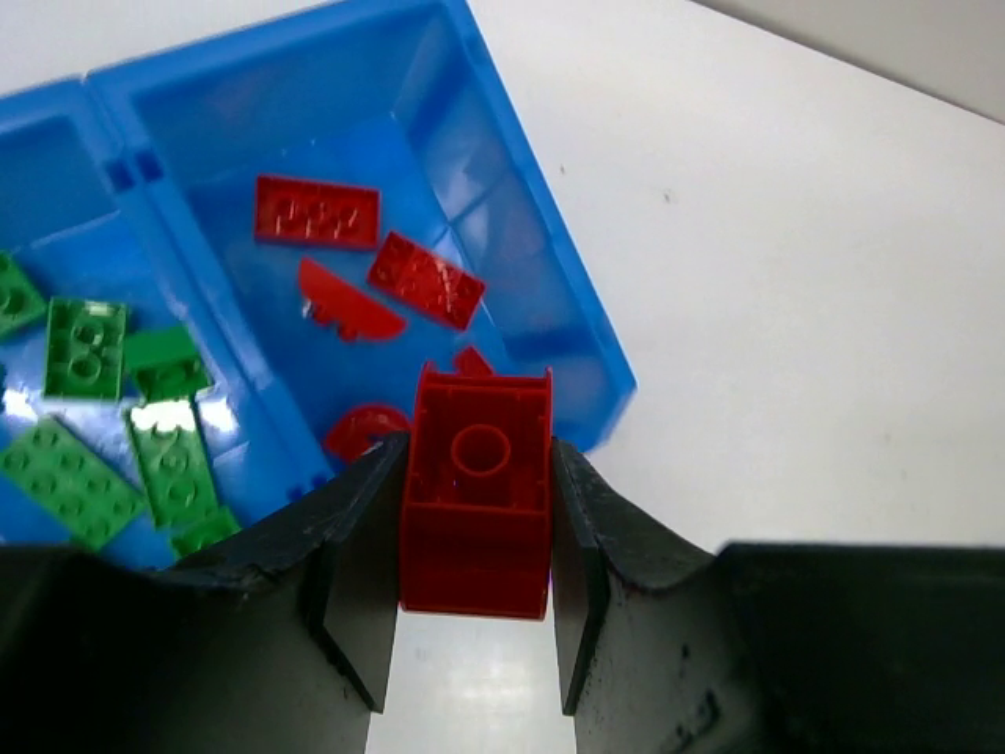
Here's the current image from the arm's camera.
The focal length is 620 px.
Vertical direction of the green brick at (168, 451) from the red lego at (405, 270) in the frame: down
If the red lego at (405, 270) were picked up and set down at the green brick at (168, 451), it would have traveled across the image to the left.
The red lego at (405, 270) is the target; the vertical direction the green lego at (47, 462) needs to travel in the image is up.
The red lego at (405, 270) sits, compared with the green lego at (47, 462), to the right in the photo.
